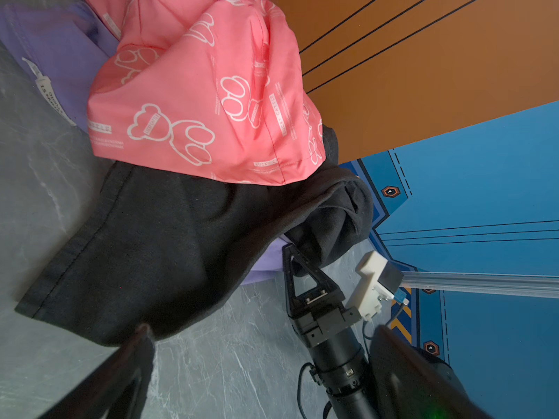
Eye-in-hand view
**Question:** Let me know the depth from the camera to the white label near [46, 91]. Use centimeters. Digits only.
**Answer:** 19

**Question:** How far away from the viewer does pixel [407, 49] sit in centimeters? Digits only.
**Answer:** 41

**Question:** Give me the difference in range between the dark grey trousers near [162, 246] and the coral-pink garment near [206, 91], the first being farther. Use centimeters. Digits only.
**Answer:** 7

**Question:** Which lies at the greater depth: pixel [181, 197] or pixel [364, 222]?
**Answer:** pixel [364, 222]

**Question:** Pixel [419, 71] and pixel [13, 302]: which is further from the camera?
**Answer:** pixel [419, 71]

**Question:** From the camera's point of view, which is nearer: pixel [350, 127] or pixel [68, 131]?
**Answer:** pixel [68, 131]

